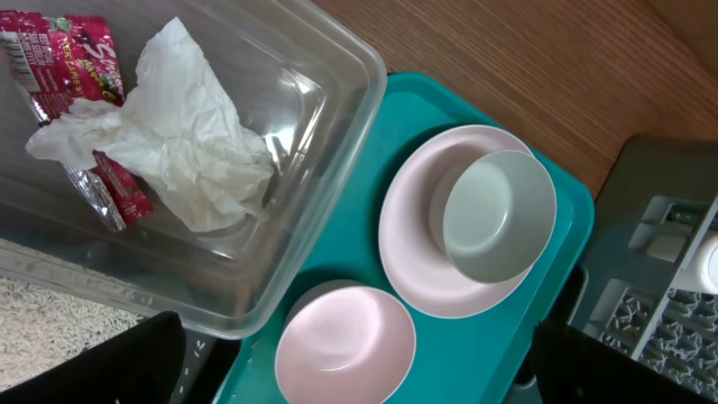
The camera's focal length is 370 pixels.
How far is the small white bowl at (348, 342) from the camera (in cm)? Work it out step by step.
Real size ~ 11.5 cm
Opposite edges: (279, 342), (415, 342)
Size in the image = 415 - 279 = 136 px
Distance = focal length * real size / size in the image = 370 * 11.5 / 136 = 31.3 cm
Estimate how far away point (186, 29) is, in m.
0.257
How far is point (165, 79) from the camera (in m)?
0.233
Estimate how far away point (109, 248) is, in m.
0.266
